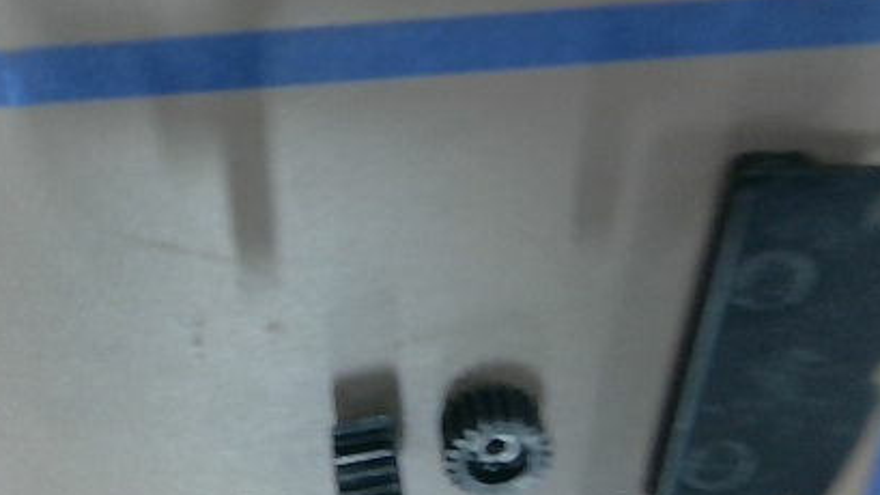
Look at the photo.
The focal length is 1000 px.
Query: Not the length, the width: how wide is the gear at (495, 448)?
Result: Around 0.020m, I'd say.
